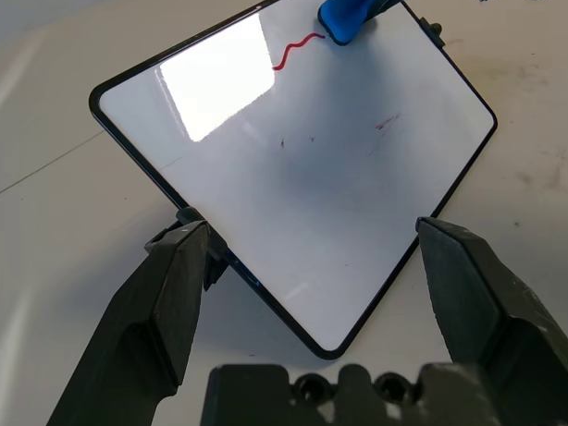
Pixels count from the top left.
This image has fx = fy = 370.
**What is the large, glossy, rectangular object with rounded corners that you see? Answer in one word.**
Whiteboard

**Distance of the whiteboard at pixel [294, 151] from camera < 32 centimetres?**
Yes

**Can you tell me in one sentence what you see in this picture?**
A whiteboard with a black border and a wavy red line on it lies on a pale surface, with a blue object at its top edge and dark gripper fingers in the foreground.

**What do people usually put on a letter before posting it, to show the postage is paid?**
A stamp

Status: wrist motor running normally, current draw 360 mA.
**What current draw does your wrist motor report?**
360 mA

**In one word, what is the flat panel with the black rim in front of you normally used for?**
Writing

